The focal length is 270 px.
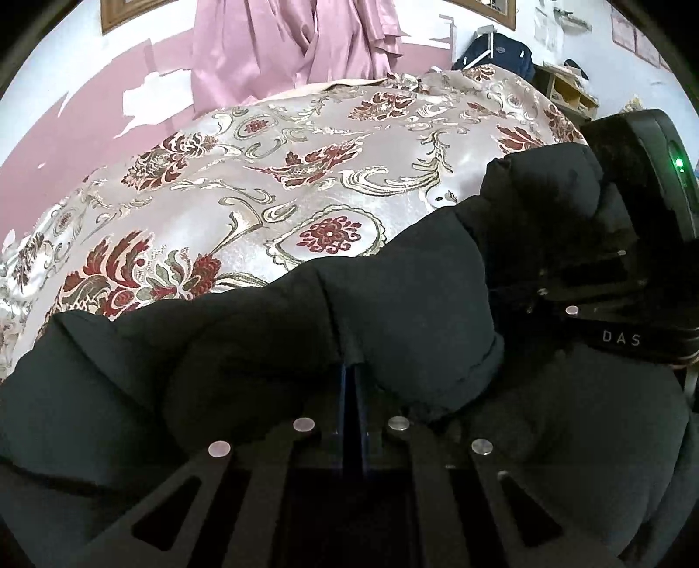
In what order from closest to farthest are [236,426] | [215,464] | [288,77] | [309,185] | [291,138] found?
1. [215,464]
2. [236,426]
3. [309,185]
4. [291,138]
5. [288,77]

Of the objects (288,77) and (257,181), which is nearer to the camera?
(257,181)

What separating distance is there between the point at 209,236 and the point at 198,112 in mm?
686

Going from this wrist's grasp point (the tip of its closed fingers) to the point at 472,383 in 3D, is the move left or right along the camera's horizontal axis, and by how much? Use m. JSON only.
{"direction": "right", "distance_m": 0.057}

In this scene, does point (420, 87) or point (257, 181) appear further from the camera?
point (420, 87)

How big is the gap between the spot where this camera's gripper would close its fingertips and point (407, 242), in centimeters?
7.4

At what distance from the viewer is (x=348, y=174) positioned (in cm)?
20.6

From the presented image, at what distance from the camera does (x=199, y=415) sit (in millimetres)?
90

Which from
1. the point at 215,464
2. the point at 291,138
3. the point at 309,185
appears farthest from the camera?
the point at 291,138

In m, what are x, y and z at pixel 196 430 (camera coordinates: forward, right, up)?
(0.087, -0.059, -0.050)

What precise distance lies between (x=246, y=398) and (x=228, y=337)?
0.026 m

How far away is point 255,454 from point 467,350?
94 mm

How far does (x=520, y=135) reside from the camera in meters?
0.227

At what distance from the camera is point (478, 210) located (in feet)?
0.499

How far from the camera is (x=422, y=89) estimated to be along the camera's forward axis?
59.5cm

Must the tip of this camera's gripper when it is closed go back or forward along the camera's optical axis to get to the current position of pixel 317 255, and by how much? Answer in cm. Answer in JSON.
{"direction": "forward", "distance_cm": 3.3}

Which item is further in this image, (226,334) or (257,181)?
(257,181)

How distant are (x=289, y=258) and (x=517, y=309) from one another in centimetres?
13.7

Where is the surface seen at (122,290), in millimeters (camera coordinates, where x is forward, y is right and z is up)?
(139, -153, 10)

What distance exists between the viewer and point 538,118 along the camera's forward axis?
1.716ft

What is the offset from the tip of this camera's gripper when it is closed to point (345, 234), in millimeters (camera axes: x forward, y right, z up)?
(42, 1, 81)

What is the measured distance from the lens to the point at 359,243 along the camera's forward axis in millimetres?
168

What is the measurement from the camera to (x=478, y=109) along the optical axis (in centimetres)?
57.0

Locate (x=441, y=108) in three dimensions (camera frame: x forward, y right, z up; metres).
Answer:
(0.343, 0.162, 0.331)

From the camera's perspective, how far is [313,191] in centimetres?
20.7

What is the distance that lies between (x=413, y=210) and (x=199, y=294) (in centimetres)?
15.4

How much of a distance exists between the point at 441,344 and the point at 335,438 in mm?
58
